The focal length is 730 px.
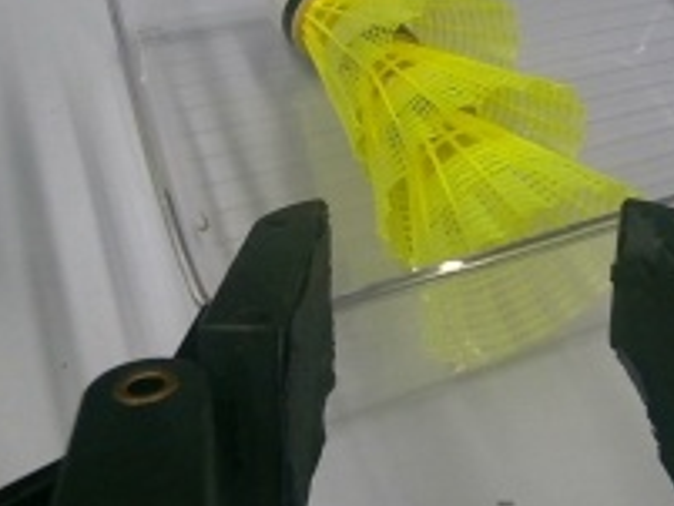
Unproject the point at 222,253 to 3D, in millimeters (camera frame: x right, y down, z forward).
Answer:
(-32, 0, 217)

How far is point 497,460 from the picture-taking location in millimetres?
193

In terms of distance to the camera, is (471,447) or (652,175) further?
(652,175)

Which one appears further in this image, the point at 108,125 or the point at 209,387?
the point at 108,125

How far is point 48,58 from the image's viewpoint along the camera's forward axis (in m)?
0.249

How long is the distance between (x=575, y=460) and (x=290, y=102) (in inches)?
5.69

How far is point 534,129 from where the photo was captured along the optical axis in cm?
18.4

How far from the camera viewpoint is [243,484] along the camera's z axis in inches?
2.97

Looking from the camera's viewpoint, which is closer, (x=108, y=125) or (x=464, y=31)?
(x=464, y=31)

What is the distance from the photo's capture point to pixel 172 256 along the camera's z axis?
217mm

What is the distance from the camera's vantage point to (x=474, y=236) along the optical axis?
0.164 metres

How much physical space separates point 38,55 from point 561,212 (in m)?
0.184

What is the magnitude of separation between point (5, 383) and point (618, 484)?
0.161 meters

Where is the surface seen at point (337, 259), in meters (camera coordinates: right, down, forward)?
(0.001, 0.002, 0.219)

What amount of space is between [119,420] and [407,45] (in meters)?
0.156

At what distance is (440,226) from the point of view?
17.2 cm

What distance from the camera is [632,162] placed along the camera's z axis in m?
0.249

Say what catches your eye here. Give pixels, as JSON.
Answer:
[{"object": "clear tray", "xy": [206, 226]}]
